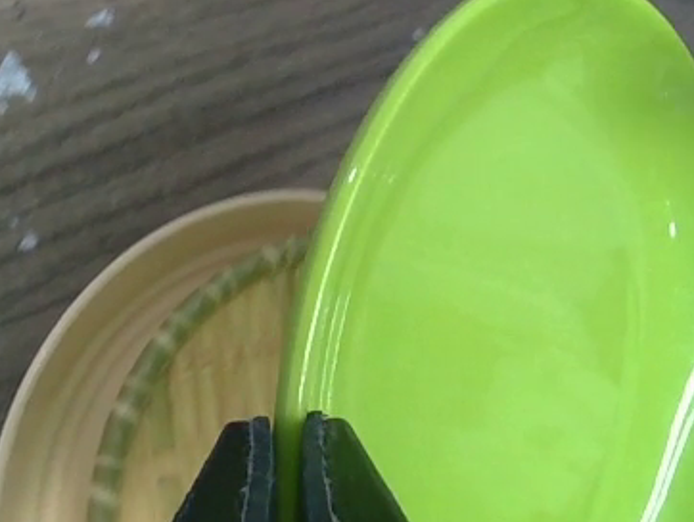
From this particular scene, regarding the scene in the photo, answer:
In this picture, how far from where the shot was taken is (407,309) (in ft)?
0.433

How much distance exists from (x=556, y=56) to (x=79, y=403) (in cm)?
14.9

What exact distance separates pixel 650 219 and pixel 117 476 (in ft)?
0.495

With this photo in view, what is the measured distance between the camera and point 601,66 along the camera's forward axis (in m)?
0.156

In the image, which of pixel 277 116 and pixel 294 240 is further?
pixel 277 116

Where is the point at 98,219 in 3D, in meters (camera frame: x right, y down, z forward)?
(-0.083, -0.014, 0.244)

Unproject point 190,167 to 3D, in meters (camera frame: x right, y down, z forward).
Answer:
(-0.056, -0.033, 0.264)

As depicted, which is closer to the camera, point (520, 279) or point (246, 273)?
point (520, 279)

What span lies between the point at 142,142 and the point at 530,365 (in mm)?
160

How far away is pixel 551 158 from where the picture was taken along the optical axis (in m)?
0.157

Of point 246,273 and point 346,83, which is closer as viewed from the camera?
point 246,273

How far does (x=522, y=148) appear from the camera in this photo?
150 millimetres

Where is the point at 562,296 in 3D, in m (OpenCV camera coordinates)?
(0.046, 0.007, 0.165)

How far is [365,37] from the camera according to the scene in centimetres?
31.9

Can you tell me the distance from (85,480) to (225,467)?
138mm

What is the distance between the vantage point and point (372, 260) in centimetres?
12.4

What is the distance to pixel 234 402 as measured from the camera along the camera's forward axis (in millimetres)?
230

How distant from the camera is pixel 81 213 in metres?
0.241

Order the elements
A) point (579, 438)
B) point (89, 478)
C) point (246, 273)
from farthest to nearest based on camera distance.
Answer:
point (246, 273)
point (89, 478)
point (579, 438)

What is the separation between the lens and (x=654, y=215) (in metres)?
0.182

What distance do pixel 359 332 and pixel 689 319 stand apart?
106 mm

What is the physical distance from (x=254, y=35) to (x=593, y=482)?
204 mm

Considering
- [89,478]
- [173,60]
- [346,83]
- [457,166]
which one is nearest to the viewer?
[457,166]
